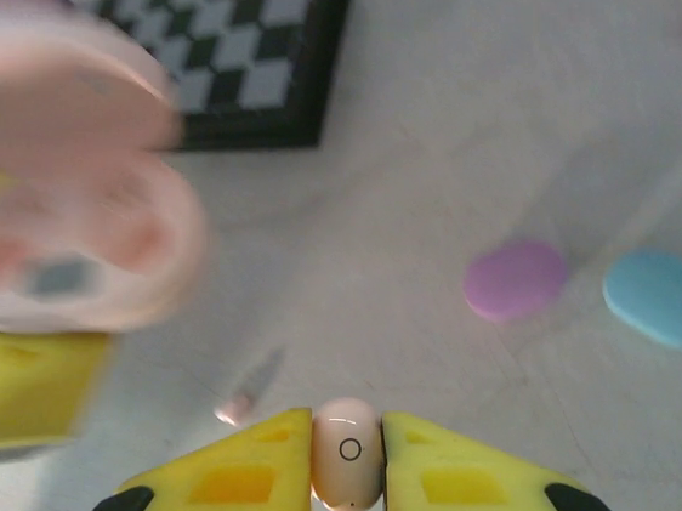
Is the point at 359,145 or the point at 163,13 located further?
the point at 163,13

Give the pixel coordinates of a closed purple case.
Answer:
(516, 280)

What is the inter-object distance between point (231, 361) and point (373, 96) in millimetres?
241

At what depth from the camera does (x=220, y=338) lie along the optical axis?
379mm

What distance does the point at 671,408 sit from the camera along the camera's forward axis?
253mm

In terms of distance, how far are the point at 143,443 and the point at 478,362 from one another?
269mm

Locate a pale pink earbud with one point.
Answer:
[347,455]

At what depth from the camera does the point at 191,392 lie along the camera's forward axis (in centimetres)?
37.4

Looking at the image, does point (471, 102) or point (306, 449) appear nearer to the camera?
point (306, 449)

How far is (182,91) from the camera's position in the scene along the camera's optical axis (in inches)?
16.73

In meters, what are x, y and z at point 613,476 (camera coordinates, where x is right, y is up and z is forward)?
(0.147, -0.119, 0.254)

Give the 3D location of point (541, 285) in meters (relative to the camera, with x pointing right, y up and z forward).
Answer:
(0.116, -0.018, 0.274)

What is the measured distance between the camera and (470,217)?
329 millimetres

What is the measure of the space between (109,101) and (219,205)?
32.8 cm

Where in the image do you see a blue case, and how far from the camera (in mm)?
[668,297], 248 mm

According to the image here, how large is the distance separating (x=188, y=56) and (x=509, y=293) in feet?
1.154

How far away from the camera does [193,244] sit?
0.103 metres

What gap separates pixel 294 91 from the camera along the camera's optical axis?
0.372 meters

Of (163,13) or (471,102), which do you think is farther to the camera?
(163,13)

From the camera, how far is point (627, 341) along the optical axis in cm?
27.0
